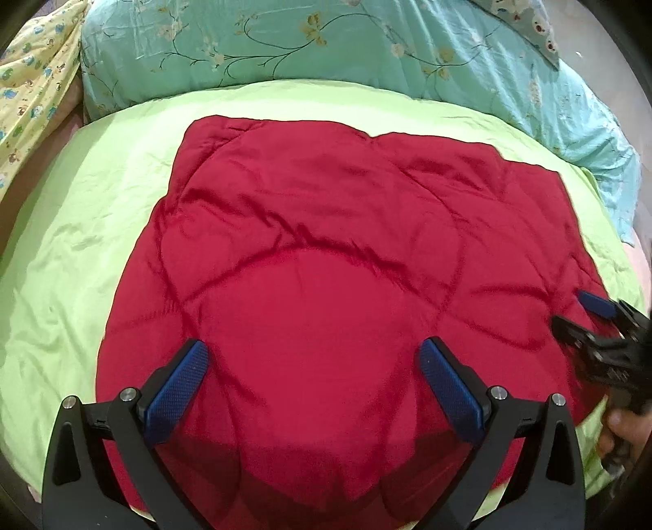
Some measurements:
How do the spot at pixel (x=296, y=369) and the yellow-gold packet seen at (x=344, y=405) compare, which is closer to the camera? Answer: I can't spot any yellow-gold packet.
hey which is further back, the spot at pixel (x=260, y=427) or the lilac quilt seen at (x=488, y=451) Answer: I don't see a lilac quilt.
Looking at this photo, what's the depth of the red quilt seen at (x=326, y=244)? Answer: 0.117 m
